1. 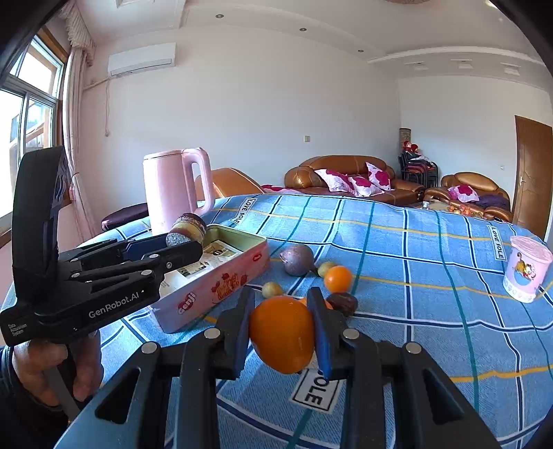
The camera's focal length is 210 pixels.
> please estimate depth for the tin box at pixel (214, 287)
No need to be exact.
~25 cm.
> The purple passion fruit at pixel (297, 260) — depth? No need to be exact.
~29 cm.
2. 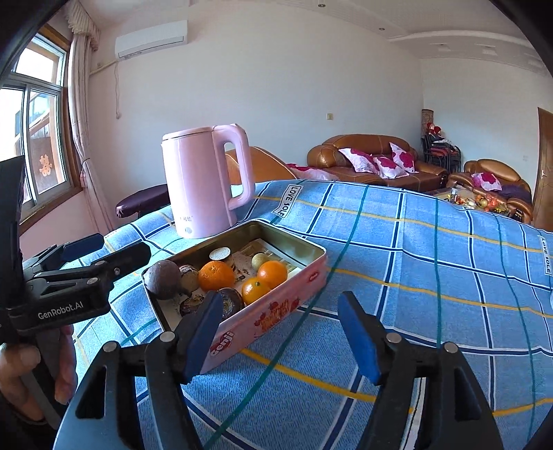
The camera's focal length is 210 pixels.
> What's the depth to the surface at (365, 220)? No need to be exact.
~37 cm.
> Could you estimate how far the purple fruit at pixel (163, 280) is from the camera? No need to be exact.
~21 cm.
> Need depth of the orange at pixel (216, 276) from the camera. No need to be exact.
~24 cm.
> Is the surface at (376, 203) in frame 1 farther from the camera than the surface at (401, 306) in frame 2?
Yes.
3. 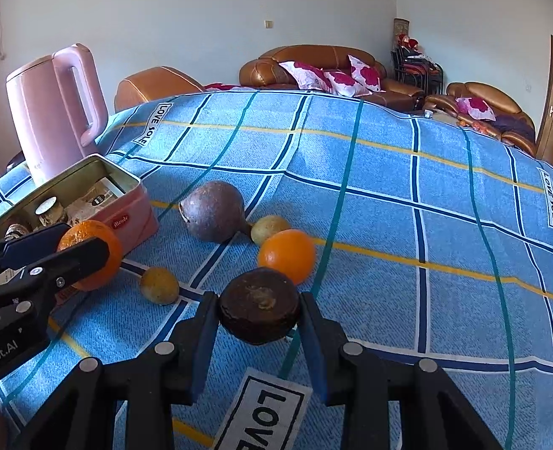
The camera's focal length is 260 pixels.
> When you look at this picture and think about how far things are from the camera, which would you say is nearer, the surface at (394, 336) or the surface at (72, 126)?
The surface at (394, 336).
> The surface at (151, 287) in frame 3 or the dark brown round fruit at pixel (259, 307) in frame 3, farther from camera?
The surface at (151, 287) in frame 3.
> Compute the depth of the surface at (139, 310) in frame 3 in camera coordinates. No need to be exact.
~15 cm.
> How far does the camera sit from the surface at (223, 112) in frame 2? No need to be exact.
~192 cm.
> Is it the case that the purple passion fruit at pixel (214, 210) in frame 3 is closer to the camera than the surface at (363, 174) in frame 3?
Yes.
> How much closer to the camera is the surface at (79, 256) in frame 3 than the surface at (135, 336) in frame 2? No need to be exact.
9 cm.
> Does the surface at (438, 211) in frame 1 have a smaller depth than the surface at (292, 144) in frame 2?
Yes.
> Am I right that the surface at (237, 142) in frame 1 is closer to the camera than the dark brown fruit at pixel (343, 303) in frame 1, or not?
No.
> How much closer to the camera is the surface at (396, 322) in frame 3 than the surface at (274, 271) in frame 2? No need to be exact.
9 cm.
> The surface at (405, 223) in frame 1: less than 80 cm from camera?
Yes.
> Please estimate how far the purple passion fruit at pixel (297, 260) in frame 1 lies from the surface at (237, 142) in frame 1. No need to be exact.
~236 cm.
